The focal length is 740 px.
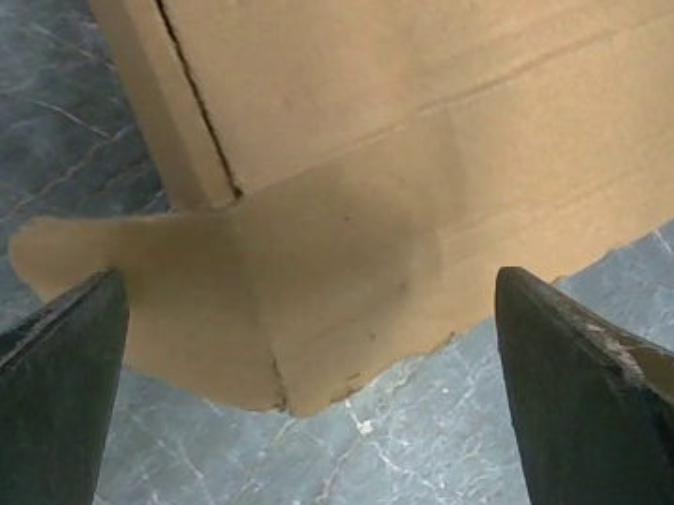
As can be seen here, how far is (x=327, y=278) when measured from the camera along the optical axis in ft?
0.48

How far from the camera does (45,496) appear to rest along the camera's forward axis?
0.347ft

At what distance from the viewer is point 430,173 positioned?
149mm

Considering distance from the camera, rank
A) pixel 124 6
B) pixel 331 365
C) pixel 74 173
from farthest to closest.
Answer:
pixel 74 173 > pixel 331 365 > pixel 124 6

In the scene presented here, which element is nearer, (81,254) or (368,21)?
(368,21)

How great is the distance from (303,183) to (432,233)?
0.111ft

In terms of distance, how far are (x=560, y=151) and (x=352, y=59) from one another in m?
0.06

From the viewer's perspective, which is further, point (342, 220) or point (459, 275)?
point (459, 275)

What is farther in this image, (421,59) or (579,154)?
(579,154)

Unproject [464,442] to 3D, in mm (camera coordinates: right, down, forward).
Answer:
(39, 58, 233)

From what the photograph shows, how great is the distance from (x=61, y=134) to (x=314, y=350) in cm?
8.5

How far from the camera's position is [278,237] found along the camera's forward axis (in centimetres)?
13.8

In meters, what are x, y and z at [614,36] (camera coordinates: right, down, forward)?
(0.061, -0.048, 0.160)

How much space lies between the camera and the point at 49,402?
0.11m

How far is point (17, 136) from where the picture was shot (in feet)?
0.57

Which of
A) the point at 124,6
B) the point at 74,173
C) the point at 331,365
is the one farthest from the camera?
the point at 74,173

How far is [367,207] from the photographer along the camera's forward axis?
0.475ft

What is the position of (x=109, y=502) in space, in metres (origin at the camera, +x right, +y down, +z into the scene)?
(-0.060, 0.065, 0.195)

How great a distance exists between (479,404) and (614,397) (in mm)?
145

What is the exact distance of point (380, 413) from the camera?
22.1 centimetres

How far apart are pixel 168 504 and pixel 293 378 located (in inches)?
2.91

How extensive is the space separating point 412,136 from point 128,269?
6.4 cm

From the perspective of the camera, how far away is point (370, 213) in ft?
0.48
